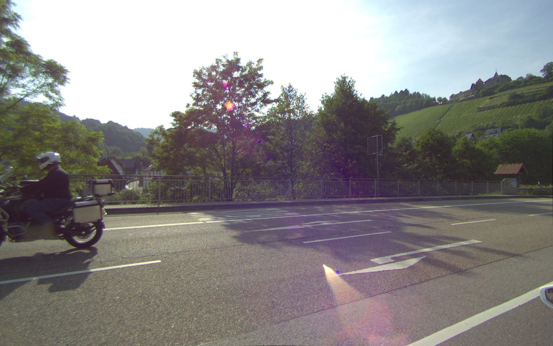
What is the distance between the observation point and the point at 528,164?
74296 millimetres

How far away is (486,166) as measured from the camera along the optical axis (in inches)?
2187

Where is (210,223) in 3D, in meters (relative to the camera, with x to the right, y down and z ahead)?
(-2.01, 1.35, 8.35)

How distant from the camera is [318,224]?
27.5 ft

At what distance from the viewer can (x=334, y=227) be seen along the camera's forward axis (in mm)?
8009

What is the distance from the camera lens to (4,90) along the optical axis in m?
15.2

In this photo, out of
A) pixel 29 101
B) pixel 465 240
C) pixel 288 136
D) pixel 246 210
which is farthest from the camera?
pixel 288 136

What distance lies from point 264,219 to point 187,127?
13979mm

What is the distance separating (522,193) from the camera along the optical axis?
25188 millimetres

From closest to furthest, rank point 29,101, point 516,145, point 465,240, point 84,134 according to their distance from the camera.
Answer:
1. point 465,240
2. point 84,134
3. point 29,101
4. point 516,145

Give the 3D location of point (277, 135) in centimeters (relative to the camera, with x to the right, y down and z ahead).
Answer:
(-9, -300, 2251)

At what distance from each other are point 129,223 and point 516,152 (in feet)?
313

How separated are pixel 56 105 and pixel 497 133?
318ft

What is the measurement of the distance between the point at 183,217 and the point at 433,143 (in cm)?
4838

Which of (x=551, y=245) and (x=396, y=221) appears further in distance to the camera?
(x=396, y=221)

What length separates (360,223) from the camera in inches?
348

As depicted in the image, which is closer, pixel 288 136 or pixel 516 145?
pixel 288 136

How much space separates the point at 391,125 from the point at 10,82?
31071 millimetres

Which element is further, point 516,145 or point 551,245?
point 516,145

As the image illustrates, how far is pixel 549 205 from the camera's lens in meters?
15.7

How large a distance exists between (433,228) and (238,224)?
5.58 m

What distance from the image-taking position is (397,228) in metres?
8.04

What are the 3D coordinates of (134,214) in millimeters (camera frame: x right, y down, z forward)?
(-3101, 825, 6123)
